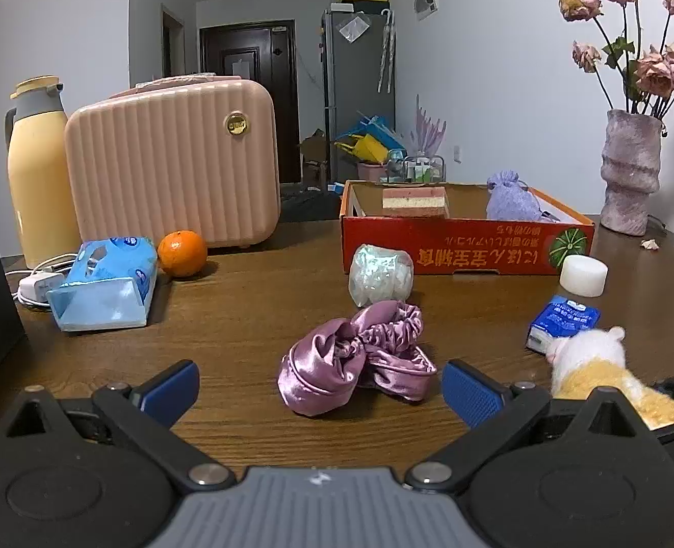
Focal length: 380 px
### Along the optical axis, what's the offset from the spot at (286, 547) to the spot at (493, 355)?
10.0 inches

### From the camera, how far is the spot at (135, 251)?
15.0 inches

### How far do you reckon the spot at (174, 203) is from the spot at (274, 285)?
7.4 inches

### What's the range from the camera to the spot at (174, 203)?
18.8 inches

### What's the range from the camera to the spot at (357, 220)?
16.6 inches

